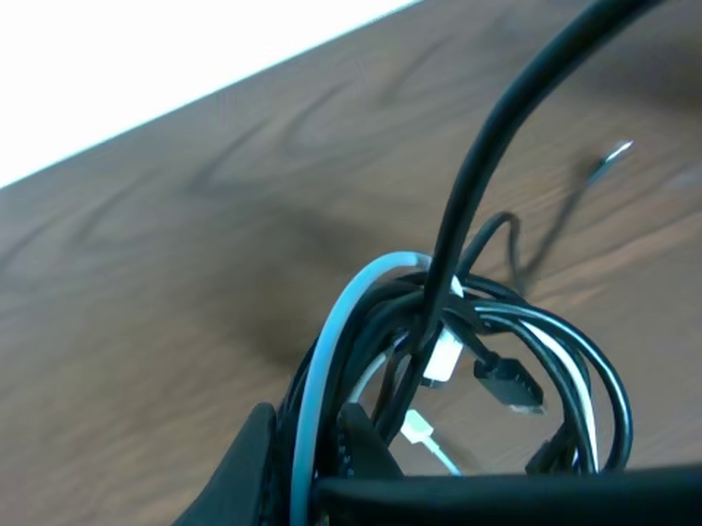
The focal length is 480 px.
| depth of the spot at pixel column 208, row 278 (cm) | 38 |
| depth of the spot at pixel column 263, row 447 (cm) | 7 |
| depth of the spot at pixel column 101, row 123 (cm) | 44 |
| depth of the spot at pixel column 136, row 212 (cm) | 41 |
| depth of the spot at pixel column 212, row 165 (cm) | 43 |
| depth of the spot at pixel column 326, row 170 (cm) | 43 |
